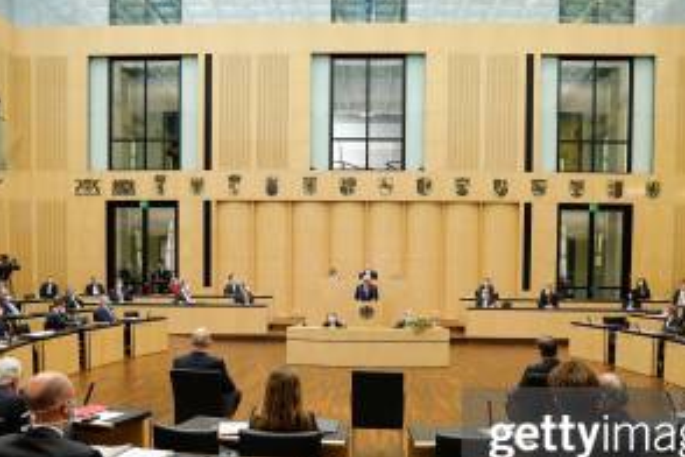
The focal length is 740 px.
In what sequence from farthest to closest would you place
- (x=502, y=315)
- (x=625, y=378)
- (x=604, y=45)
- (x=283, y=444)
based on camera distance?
(x=604, y=45) > (x=502, y=315) > (x=625, y=378) > (x=283, y=444)

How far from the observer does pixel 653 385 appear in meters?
11.0

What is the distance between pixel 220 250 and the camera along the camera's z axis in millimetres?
18959

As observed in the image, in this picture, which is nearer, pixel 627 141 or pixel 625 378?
pixel 625 378

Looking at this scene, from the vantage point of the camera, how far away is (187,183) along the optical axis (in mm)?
19038

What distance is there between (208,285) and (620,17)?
41.8 ft

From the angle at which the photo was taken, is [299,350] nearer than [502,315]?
Yes

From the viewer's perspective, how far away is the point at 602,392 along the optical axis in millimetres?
3850

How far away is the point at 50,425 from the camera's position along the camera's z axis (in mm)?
2962

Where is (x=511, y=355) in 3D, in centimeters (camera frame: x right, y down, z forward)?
(327, 248, 1412)

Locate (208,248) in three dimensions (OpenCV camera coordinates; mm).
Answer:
(-3461, 550, 18977)

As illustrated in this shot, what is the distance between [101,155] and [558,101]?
11966 mm

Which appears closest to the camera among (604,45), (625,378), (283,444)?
(283,444)

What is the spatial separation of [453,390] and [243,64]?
12017 millimetres

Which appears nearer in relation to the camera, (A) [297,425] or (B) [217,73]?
(A) [297,425]

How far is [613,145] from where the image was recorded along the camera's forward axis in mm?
19305

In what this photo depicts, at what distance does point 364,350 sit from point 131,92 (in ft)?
36.9

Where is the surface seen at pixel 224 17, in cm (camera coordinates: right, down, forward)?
(-312, -551, 2006)

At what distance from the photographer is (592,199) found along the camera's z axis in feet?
61.3

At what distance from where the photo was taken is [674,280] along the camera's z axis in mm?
18706

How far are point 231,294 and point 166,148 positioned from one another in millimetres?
4782

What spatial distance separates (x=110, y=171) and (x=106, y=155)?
2.06ft

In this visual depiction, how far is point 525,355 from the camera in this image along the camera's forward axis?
14.2 m
